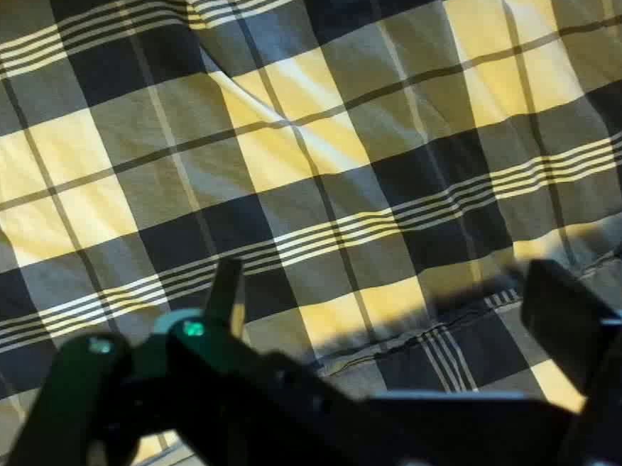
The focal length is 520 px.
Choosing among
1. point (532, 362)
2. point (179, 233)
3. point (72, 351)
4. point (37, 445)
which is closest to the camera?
point (37, 445)

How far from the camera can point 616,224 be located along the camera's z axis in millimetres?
681

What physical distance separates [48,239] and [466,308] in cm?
52.4

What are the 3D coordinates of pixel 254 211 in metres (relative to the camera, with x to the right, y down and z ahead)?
(-0.071, -0.027, 0.645)

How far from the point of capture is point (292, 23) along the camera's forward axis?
23.76 inches

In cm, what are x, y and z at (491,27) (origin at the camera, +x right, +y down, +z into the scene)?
(21.0, -24.1, 61.8)

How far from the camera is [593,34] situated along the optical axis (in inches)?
24.86

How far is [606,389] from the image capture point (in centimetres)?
9.4

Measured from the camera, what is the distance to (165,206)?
63.4 centimetres

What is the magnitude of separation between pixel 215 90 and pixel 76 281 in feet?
0.97

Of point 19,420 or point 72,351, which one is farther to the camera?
point 19,420

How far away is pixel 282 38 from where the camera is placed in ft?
1.99

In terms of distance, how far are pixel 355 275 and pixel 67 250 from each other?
0.36 metres

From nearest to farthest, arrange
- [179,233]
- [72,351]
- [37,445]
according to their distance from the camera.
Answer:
[37,445]
[72,351]
[179,233]

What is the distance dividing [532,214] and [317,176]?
0.28 meters

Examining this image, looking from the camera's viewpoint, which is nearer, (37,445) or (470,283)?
(37,445)

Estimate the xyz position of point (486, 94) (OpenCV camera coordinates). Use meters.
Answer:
(0.210, -0.166, 0.635)

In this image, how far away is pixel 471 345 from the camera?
0.61 metres

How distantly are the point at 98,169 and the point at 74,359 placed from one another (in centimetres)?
56.6

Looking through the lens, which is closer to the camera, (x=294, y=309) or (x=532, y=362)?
(x=532, y=362)

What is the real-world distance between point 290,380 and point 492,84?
2.025 ft

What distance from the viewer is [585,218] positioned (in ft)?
2.23

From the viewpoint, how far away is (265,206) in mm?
645
